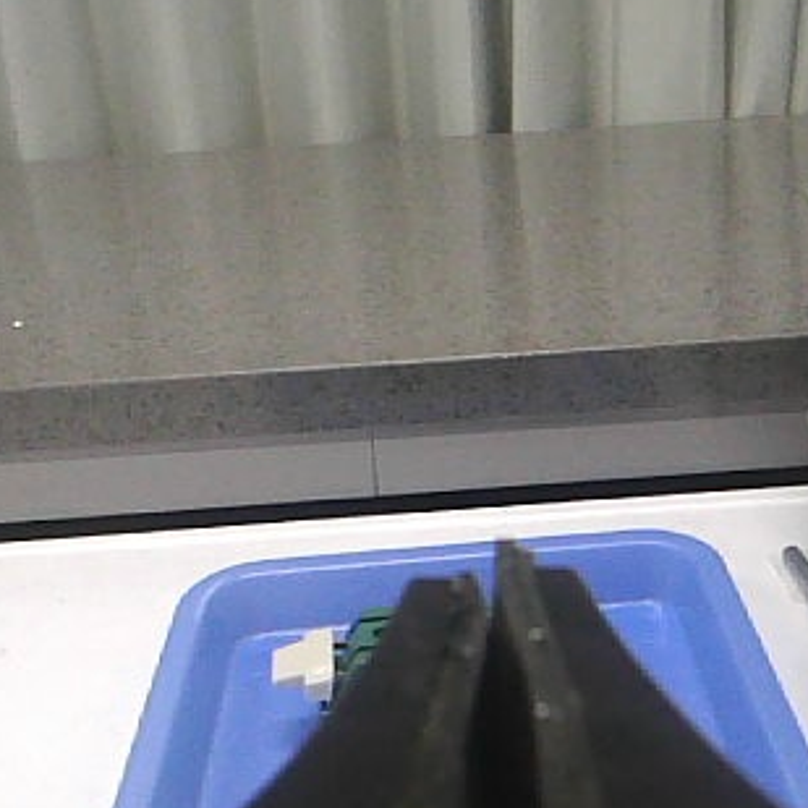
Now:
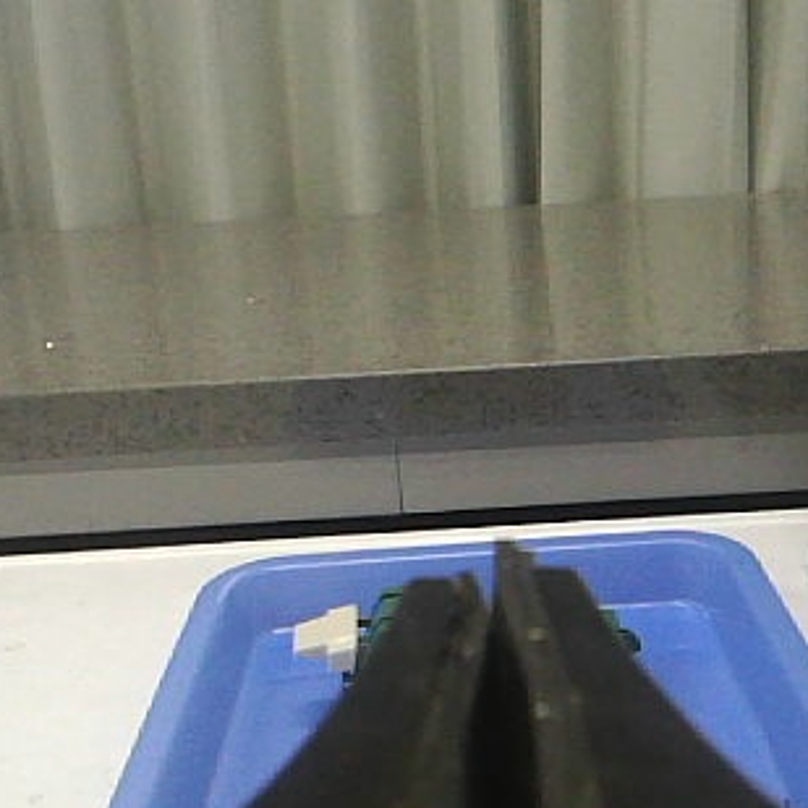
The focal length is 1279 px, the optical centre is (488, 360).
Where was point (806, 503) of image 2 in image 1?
[773, 482]
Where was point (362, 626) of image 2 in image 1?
[340, 650]
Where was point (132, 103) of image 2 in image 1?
[91, 30]
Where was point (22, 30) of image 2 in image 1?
out of view
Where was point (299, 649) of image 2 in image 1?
[278, 679]
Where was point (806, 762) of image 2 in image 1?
hidden
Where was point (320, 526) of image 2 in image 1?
[296, 510]
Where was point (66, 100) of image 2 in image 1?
[23, 30]
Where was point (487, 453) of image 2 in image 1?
[460, 439]
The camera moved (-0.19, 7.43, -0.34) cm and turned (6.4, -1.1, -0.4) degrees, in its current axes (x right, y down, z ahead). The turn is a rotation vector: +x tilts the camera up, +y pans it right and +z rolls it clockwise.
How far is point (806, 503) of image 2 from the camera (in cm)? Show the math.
Same point in image 1: (773, 482)
Lens distortion: small
With the camera's turn undone = (773, 482) rotated by (-6.4, 1.1, 0.4) degrees = (803, 631)
Shift in y = 631 - 503 = 128 px
Pixels from centre = 631 - 360 = 271 px
Depth = (focal length * move down - pixels from centre * move ahead) / shift = (1279 * 7.43 - 271 * (-0.34)) / 128 = (9502.97 - (-92.14)) / 128 = 9595.11 / 128 = 75.0 cm
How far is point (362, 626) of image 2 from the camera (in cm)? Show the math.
Same point in image 1: (340, 650)
Lens distortion: small
With the camera's turn undone = (340, 650) rotated by (-6.4, 1.1, 0.4) degrees = (358, 803)
Shift in y = 803 - 626 = 177 px
Pixels from centre = 803 - 360 = 443 px
Depth = (focal length * move down - pixels from centre * move ahead) / shift = (1279 * 7.43 - 443 * (-0.34)) / 177 = (9502.97 - (-150.62)) / 177 = 9653.59 / 177 = 54.5 cm
